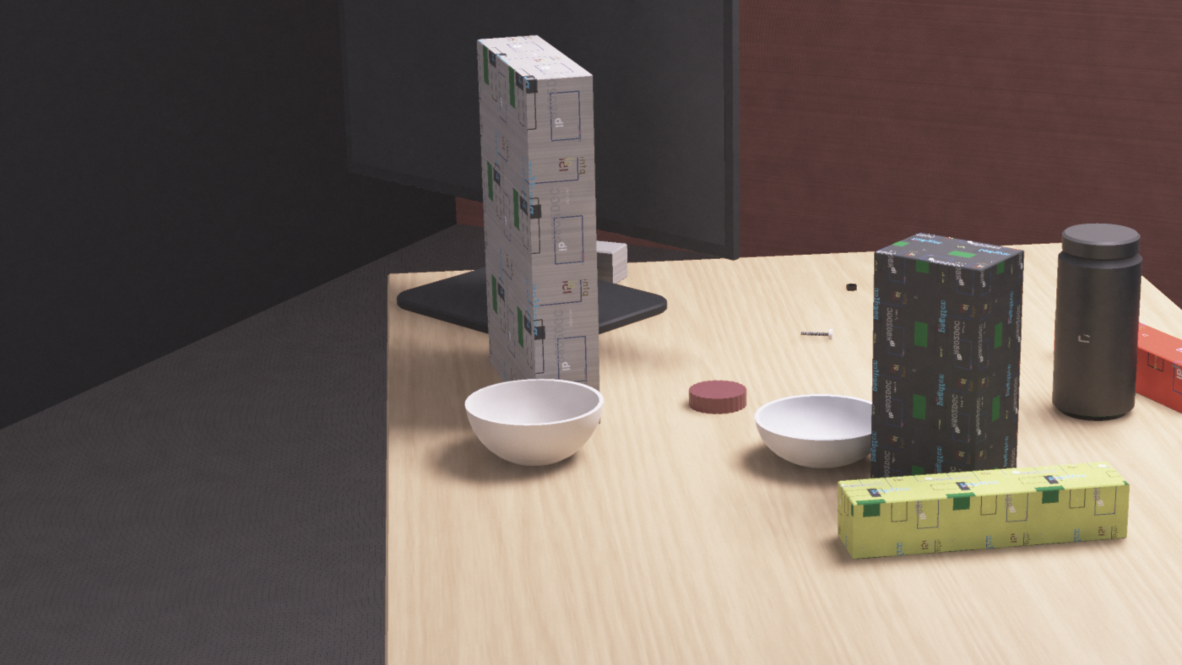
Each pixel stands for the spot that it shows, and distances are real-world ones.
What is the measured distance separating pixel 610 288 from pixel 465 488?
0.49 meters

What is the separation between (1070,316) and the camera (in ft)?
5.75

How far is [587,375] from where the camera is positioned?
1.78 meters

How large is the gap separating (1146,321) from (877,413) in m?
0.48

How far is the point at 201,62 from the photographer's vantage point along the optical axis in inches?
198.39

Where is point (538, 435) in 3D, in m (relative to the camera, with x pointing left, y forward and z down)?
(0.039, 1.669, 0.076)

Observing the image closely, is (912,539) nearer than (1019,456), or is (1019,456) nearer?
(912,539)

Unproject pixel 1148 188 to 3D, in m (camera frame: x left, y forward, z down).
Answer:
(-1.281, 5.152, -0.331)

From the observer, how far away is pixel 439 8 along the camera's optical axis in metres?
2.09

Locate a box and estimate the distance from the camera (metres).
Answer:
(946,357), 1.590 metres

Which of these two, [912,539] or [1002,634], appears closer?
[1002,634]

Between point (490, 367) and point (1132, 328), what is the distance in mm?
543

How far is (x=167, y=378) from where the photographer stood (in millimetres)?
4899

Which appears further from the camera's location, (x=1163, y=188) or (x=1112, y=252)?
(x=1163, y=188)

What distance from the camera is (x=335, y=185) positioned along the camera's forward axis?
5567 millimetres

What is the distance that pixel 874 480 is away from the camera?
61.10 inches

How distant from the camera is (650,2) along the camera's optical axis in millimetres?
1897

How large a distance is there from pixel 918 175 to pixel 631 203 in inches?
139.27
